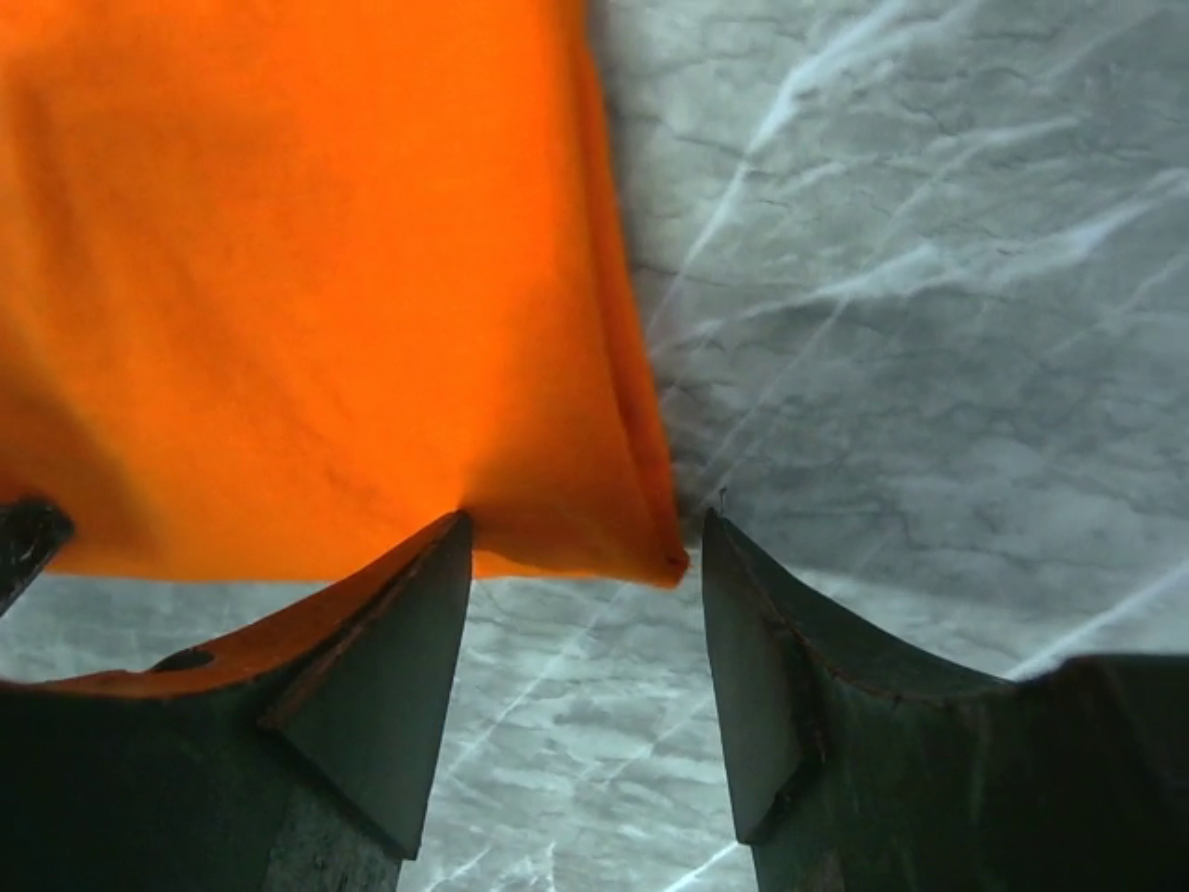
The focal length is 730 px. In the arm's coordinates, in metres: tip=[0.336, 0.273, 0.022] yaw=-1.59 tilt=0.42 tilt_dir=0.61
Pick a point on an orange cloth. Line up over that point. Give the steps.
Orange cloth: pixel (320, 314)
Where the gripper would land: (586, 526)
Offset right in the picture ≈ -0.052 m
Offset up in the picture ≈ 0.042 m
Picture right, in the arm's axes = (cos(yaw), sin(yaw)) = (cos(-1.59), sin(-1.59)) = (-0.019, -1.000)
Picture up, in the arm's axes = (-sin(yaw), cos(yaw)) = (1.000, -0.019)
Move = offset right * picture right + offset up * picture up = -0.052 * (-0.019, -1.000) + 0.042 * (1.000, -0.019) = (0.043, 0.051) m
Goal = tip + move = (0.336, 0.273) + (0.043, 0.051) = (0.379, 0.324) m
Distance to move = sqrt(0.043^2 + 0.051^2) = 0.067 m
Lined up to begin with (within 0.02 m)? 0.067 >= 0.02, so no
